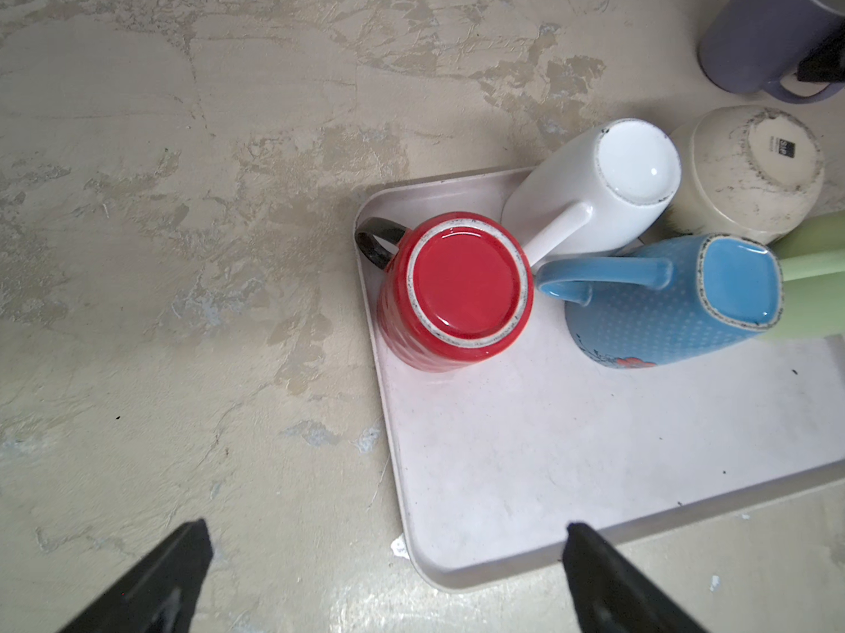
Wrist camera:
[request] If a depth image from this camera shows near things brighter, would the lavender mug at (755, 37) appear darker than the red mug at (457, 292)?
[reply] yes
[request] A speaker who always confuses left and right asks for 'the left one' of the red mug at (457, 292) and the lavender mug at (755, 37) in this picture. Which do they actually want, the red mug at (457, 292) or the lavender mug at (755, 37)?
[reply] the lavender mug
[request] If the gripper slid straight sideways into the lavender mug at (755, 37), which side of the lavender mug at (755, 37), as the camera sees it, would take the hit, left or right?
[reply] left
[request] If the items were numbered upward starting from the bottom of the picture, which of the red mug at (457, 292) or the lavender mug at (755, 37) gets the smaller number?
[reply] the red mug
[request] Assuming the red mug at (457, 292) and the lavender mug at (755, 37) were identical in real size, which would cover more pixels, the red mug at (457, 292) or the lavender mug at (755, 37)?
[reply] the red mug
